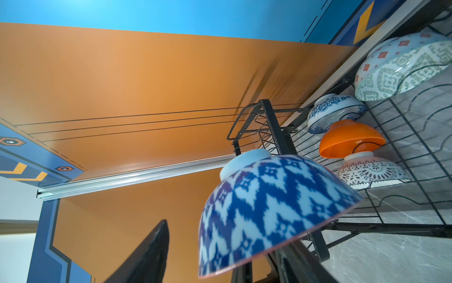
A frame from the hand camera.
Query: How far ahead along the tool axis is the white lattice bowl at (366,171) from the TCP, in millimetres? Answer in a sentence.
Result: Along the tool axis, the white lattice bowl at (366,171) sits beyond the tool tip by 161 millimetres.
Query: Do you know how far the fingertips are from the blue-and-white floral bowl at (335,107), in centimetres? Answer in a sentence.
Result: Distance from the claw tips to the blue-and-white floral bowl at (335,107) is estimated at 34.2 centimetres.
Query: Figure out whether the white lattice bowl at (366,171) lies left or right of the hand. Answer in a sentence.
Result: With the gripper as reference, the white lattice bowl at (366,171) sits to the right.
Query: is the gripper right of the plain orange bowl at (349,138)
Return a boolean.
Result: False
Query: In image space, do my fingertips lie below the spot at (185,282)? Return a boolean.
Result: False.
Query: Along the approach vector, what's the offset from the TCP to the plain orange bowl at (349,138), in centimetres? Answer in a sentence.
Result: Moving straight along its axis, the tool tip reaches the level of the plain orange bowl at (349,138) after 20.6 centimetres.
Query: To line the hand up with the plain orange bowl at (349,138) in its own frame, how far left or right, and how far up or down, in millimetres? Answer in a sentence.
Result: To line the gripper up with the plain orange bowl at (349,138) in its own frame, it should move 249 millimetres right and 50 millimetres down.
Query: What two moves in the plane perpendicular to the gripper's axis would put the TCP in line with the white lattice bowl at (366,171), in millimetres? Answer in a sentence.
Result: The in-plane displacement from the gripper axis to the white lattice bowl at (366,171) amounts to 262 millimetres right and 90 millimetres down.
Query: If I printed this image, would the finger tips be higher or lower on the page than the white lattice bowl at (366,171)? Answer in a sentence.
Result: The finger tips are lower in the image.
